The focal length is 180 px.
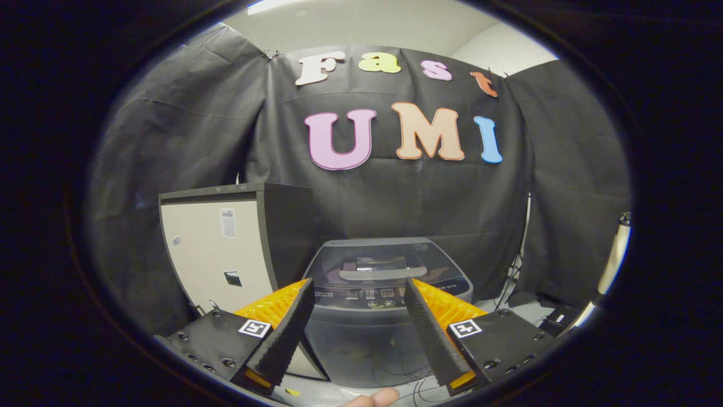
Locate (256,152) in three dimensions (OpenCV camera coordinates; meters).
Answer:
(-0.463, -0.286, 0.654)

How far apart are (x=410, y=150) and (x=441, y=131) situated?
178 millimetres

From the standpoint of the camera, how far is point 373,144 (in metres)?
0.657

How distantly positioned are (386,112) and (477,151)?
17.32 inches

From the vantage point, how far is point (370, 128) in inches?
25.50

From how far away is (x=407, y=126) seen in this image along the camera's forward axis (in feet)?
2.097

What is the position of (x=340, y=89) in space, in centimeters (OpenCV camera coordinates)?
(-10.8, -60.0, 63.0)

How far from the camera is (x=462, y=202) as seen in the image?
2.245 ft

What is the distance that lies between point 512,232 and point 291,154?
1.098 metres

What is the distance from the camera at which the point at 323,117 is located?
646 millimetres

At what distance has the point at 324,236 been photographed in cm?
70.1

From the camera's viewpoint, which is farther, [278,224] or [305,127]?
[305,127]

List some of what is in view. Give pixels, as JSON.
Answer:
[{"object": "grey top-loading washing machine", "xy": [384, 305]}, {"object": "pale pole", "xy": [612, 258]}]

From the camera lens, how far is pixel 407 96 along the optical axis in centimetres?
63.9

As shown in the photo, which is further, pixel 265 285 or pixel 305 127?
pixel 305 127

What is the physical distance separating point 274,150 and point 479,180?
0.878 metres

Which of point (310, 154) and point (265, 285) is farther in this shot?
point (310, 154)

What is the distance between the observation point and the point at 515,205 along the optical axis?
69.3cm
